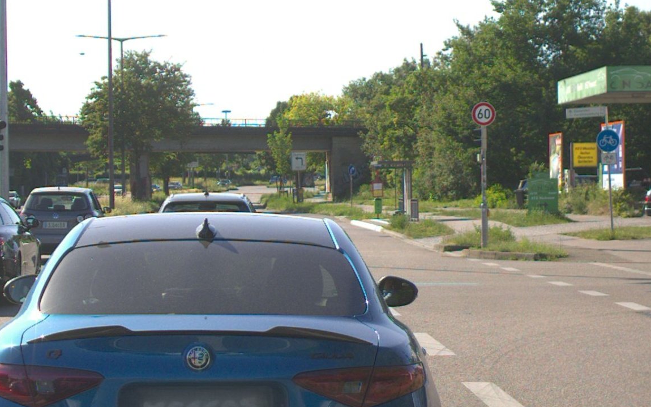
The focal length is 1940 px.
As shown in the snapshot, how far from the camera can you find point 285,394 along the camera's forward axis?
21.1 feet

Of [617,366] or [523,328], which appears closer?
[617,366]

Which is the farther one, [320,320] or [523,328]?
[523,328]

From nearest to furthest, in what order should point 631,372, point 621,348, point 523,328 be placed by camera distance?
point 631,372 → point 621,348 → point 523,328

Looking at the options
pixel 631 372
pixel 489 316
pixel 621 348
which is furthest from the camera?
pixel 489 316

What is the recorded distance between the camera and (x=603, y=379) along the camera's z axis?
15758 mm

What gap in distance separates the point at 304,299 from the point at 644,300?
67.1 feet

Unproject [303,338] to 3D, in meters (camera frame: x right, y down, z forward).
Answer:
(-0.08, 0.46, 6.60)

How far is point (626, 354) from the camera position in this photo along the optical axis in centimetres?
1810

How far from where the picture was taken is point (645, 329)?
69.7ft

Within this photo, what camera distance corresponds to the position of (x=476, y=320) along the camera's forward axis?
22420 millimetres

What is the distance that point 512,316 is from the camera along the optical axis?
23.7m

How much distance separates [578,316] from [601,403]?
960cm

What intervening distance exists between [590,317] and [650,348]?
4.72 m

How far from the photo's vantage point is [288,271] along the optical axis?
7.21 meters

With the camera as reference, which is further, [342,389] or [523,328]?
[523,328]

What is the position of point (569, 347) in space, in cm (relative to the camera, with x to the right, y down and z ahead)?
(236, 139, 1888)

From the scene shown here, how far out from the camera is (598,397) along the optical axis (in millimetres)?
14373

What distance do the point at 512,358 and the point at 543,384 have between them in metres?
2.20

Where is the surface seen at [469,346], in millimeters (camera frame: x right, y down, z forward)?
(1395, 1378, 18839)

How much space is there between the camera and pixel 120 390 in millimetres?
6403

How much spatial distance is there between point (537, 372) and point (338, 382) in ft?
32.9

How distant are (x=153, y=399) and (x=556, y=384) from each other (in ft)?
30.1
